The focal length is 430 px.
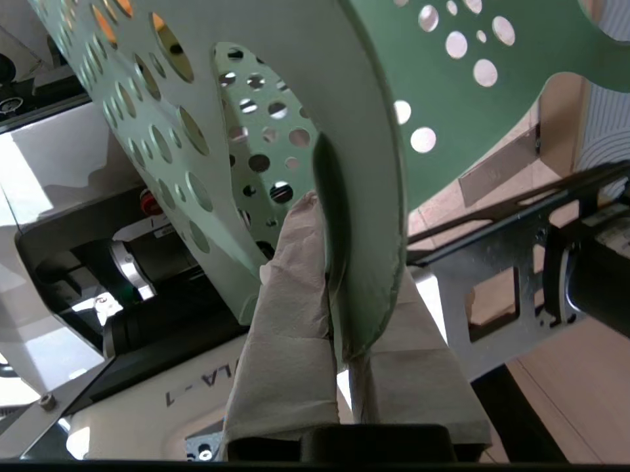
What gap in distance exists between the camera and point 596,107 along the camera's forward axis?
0.942 metres

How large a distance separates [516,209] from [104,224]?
39.5 centimetres

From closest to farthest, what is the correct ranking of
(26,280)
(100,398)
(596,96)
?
(100,398) → (26,280) → (596,96)

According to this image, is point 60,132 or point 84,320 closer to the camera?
point 60,132

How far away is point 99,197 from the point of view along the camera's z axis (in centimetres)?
41.1

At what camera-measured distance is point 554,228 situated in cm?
37.1

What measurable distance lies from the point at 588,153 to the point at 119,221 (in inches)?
40.95

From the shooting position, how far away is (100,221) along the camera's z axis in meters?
0.428

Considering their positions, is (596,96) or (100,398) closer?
(100,398)

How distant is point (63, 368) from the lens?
22.33 inches

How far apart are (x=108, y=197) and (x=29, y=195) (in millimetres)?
68

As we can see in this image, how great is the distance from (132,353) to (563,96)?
106.6 cm

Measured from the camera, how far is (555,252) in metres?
0.370

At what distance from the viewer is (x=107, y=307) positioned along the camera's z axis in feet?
1.906

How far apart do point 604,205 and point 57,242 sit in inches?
20.25

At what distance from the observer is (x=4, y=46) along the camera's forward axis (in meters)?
0.516

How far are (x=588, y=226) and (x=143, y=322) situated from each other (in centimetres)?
38.9

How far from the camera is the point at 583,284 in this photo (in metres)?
0.358

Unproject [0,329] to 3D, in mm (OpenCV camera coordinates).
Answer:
(-368, 110, 478)

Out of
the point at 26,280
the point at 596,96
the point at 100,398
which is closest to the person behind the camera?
the point at 100,398

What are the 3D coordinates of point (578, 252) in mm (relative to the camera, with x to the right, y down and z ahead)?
(214, 13, 359)

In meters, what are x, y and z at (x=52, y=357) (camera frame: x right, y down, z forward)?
(-0.348, 0.162, 0.545)

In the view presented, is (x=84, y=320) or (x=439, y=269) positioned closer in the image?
(x=439, y=269)
